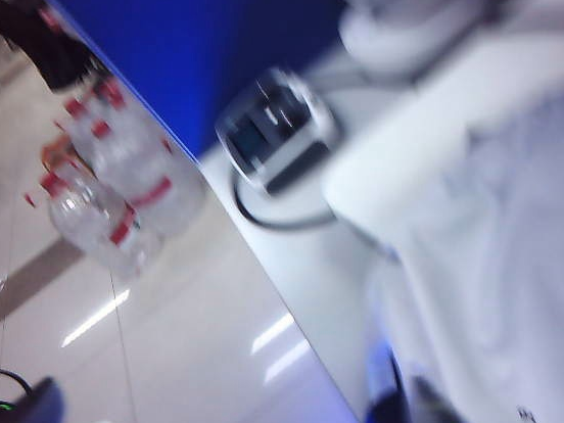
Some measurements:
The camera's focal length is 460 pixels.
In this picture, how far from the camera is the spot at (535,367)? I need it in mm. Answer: 238 mm
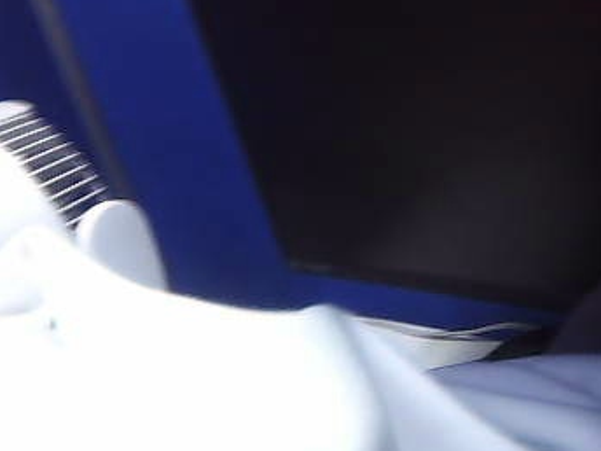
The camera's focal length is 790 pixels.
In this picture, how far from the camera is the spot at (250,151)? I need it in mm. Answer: 463 mm
